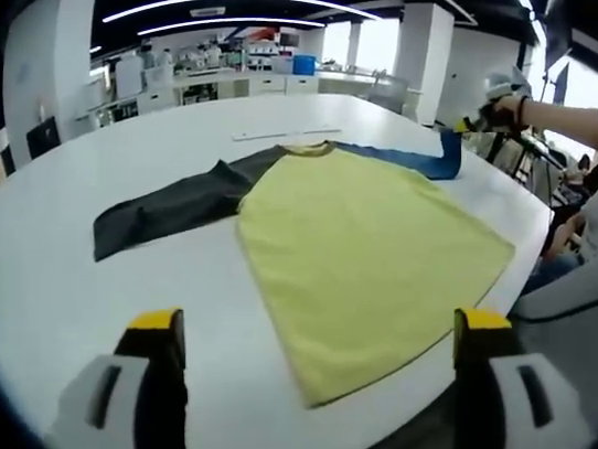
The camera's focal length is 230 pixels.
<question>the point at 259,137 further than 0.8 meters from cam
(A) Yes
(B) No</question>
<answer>B</answer>
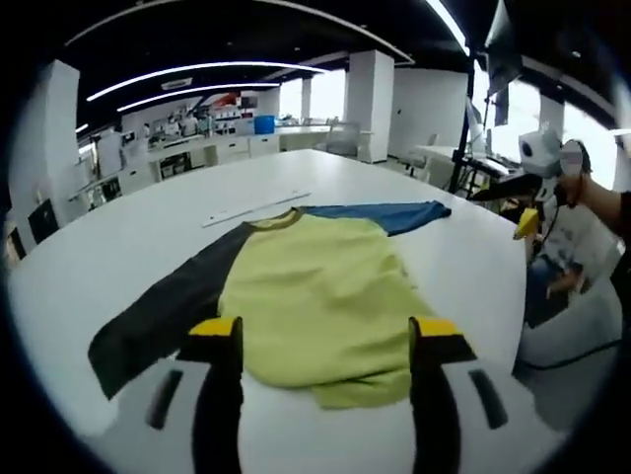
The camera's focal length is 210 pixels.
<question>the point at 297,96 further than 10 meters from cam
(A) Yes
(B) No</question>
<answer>B</answer>
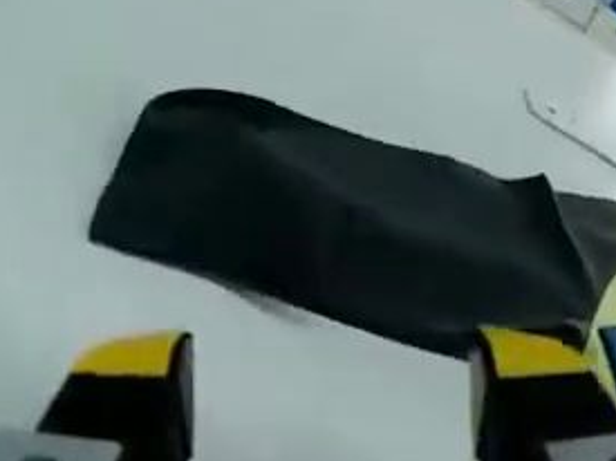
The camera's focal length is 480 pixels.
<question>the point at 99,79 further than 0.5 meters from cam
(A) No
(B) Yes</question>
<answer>A</answer>
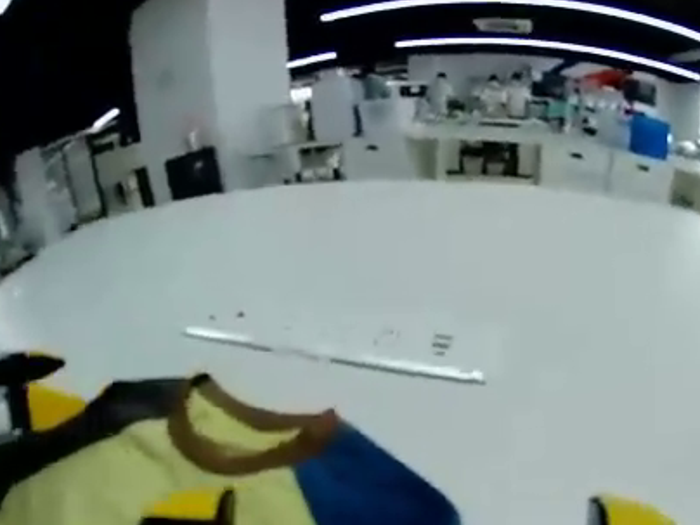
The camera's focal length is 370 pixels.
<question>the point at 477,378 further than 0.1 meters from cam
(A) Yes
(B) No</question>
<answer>A</answer>
